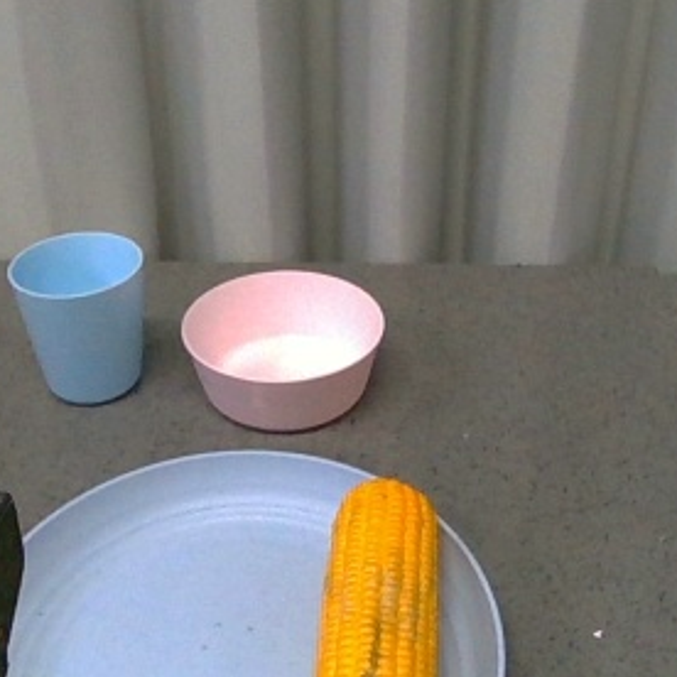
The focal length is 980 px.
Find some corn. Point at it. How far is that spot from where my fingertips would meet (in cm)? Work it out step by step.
Where the fingertips would meet: at (399, 518), depth ≈ 10.0 cm
Corn: at (371, 658), depth ≈ 36.9 cm
Ahead = object depth - fingertip depth = 36.9 - 10.0 = 26.9 cm
Right of the fingertips ≈ 1.1 cm
Down from the fingertips ≈ 11.4 cm
Total distance = √(ahead² + right² + down²) = √(26.9² + 1.1² + 11.4²) = 29.2 cm
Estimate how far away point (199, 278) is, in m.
0.743
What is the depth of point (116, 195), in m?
0.732
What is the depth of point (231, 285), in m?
0.633
